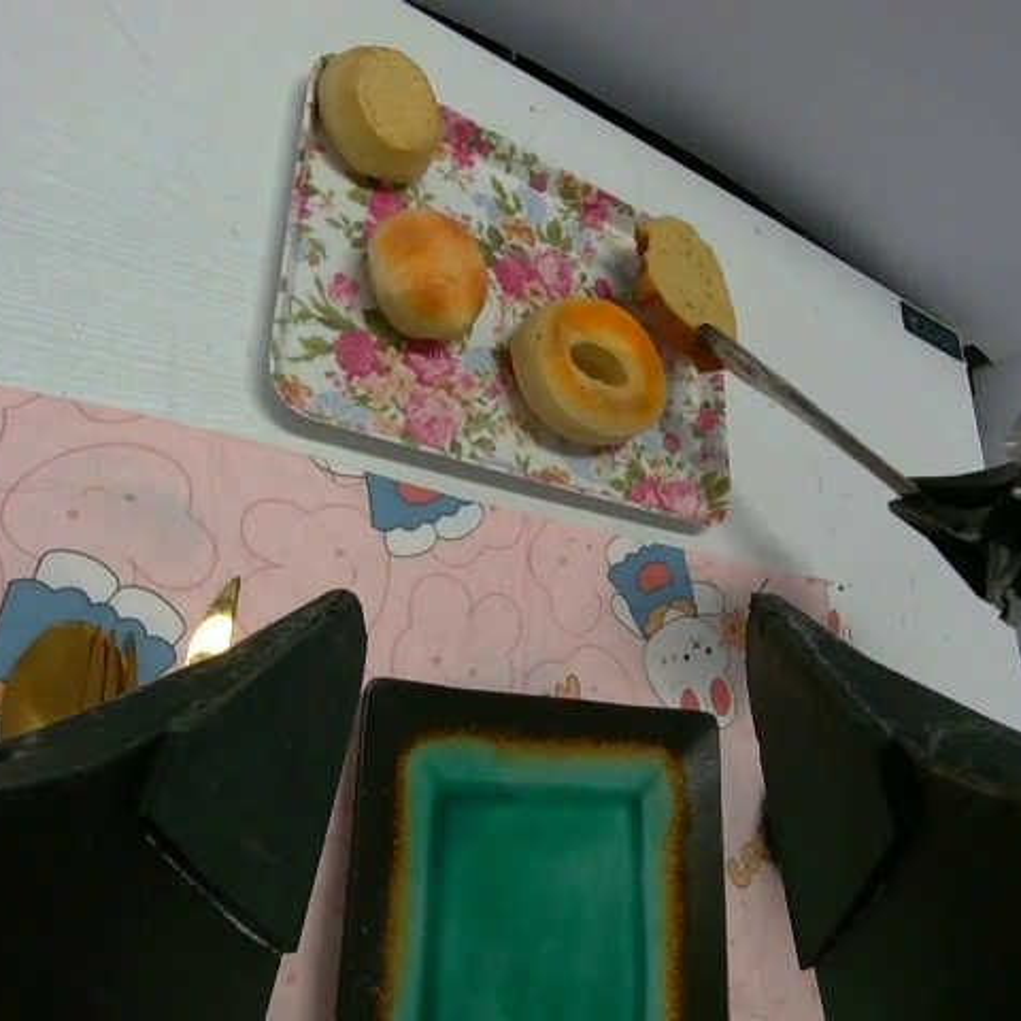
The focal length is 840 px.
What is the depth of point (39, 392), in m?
0.32
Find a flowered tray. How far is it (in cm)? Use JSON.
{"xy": [558, 239], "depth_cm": 52.2}
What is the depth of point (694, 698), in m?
0.49
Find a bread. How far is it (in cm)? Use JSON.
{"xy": [377, 105], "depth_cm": 41.3}
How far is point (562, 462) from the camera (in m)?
0.48
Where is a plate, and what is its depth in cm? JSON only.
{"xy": [534, 877], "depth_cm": 38.6}
